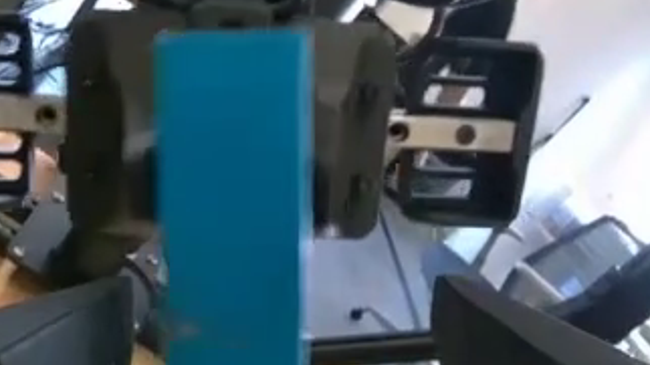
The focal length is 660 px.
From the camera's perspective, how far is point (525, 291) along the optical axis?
2.599 metres

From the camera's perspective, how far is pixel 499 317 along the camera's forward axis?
0.090m

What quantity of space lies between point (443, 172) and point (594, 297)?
39.7 centimetres

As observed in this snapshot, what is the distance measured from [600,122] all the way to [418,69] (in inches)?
179.71

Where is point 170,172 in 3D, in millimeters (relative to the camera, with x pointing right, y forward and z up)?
(-28, 114, 2)

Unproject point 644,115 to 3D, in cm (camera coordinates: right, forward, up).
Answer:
(195.8, 440.8, 41.1)

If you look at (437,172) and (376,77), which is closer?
(376,77)

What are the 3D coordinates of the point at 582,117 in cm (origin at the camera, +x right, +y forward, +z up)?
(160.3, 444.5, 40.7)

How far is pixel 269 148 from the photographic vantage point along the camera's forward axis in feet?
0.375

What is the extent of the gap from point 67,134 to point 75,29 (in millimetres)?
28

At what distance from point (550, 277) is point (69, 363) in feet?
9.283

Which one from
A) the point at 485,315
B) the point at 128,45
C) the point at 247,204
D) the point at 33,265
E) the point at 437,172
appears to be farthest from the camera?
the point at 33,265

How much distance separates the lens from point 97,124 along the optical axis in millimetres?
166

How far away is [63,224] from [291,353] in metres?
0.462

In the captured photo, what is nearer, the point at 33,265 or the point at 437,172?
the point at 437,172

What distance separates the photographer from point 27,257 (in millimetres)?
483

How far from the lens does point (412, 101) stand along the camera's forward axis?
211 millimetres

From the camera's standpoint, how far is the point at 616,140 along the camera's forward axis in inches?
174.74

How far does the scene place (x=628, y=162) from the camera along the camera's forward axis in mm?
4432

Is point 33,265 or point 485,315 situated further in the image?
point 33,265

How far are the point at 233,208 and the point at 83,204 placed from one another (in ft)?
0.245

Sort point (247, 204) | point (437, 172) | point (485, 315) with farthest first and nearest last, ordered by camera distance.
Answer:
point (437, 172) > point (247, 204) > point (485, 315)

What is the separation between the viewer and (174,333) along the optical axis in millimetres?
115
